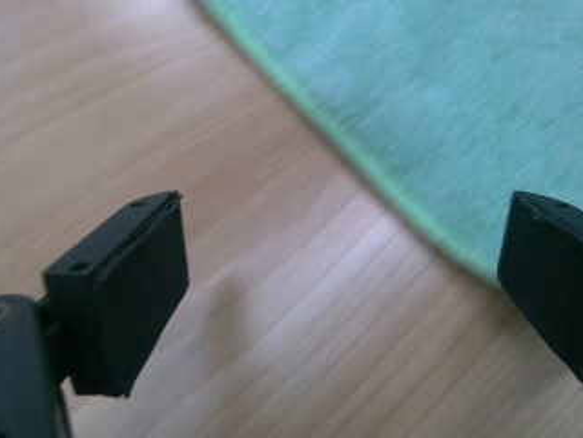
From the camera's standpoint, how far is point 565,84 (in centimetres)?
14.4

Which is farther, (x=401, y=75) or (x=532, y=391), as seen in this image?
(x=401, y=75)

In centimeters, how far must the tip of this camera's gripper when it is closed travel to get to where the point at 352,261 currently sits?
2.5

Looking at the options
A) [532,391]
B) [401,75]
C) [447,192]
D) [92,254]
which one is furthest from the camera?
[401,75]

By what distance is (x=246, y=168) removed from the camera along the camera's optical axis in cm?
14.1

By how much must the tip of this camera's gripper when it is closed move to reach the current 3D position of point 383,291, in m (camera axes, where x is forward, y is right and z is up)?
(0.011, 0.016, -0.026)

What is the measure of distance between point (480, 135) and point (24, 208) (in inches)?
6.41

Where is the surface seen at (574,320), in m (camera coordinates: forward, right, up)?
(0.072, 0.054, -0.019)

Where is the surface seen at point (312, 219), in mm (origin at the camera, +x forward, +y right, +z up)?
(131, 7, 0)

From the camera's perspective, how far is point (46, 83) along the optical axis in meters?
0.168

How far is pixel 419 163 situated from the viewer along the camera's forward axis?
0.445ft

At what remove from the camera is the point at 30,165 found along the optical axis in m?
0.151

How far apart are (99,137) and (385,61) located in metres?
0.115

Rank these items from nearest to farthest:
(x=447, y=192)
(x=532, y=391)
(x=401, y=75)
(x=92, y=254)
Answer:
(x=92, y=254), (x=532, y=391), (x=447, y=192), (x=401, y=75)

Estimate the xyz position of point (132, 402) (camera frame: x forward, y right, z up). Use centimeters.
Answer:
(11.3, -4.4, -5.1)

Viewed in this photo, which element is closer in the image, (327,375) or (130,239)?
(130,239)

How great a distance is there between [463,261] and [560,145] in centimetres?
5.9

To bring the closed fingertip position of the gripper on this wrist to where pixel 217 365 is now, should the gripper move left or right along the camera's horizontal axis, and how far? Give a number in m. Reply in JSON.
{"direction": "left", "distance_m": 0.033}

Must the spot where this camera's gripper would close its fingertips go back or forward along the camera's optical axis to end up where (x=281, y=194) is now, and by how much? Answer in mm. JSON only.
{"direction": "forward", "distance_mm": 29}

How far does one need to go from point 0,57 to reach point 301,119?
0.134 metres

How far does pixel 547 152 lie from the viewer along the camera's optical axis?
133 millimetres

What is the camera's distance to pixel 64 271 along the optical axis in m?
0.067

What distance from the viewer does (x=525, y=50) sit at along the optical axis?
15.3 centimetres

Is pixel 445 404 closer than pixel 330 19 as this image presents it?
Yes

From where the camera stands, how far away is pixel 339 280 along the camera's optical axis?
0.121 m

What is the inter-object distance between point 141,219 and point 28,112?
0.114 meters

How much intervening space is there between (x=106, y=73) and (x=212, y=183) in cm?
7.3
